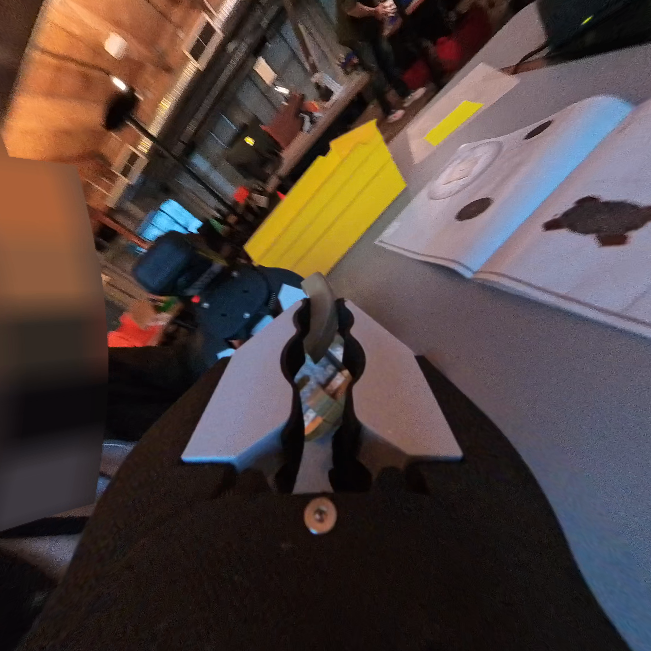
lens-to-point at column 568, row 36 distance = 330 millimetres
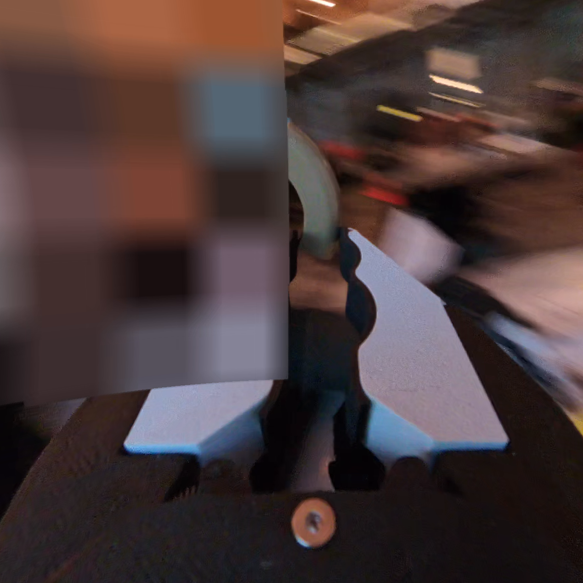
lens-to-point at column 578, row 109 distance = 3811 millimetres
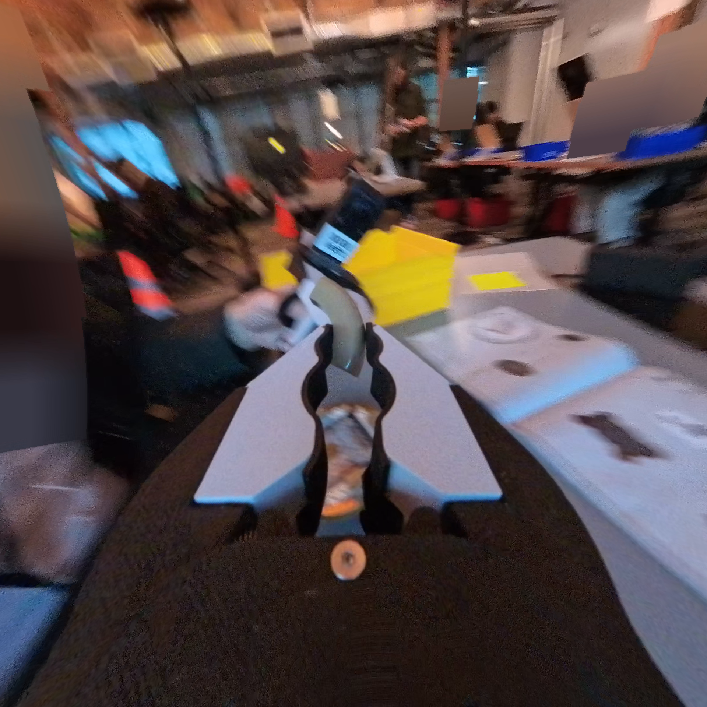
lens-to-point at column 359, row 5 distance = 4750 millimetres
